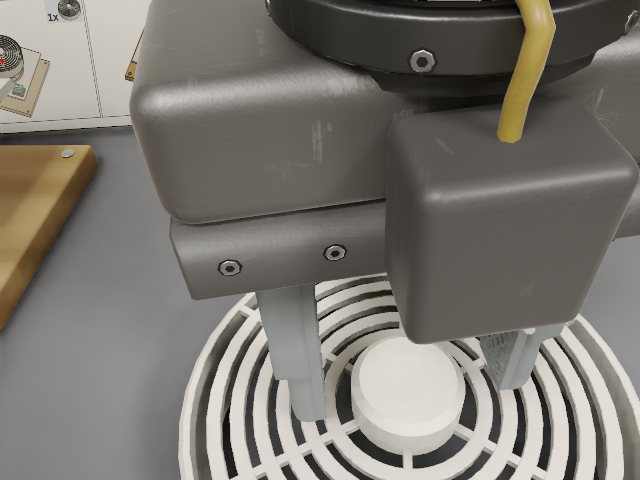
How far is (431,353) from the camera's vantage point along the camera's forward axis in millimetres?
198

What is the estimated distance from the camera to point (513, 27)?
7.0cm

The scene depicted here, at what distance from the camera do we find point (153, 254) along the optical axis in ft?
1.070

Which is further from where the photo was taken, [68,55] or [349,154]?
[68,55]

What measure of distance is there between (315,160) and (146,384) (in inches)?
8.26

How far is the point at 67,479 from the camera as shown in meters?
0.234

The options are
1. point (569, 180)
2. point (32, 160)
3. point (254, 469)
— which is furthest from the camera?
point (32, 160)

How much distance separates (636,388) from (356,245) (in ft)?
0.679

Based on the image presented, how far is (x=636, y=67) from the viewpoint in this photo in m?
0.087

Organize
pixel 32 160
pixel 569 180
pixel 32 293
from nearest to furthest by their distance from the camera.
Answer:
pixel 569 180
pixel 32 293
pixel 32 160

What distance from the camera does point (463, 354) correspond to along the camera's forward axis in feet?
0.698

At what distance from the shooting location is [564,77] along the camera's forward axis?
3.25 inches

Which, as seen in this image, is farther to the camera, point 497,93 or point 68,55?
point 68,55

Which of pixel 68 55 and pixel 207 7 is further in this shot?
pixel 68 55

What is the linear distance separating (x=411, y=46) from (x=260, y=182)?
33 millimetres

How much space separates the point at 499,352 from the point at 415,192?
121 millimetres

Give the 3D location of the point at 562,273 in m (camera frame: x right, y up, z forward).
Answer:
(0.038, -0.005, 0.086)

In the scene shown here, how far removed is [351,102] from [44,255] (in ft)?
0.982

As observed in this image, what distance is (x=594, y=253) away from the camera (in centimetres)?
8.4

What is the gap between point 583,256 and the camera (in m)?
0.084

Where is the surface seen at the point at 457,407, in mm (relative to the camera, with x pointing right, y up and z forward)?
(46, -57, 185)

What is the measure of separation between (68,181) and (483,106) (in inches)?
12.88

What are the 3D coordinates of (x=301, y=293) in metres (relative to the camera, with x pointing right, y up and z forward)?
(-0.005, -0.013, 0.135)
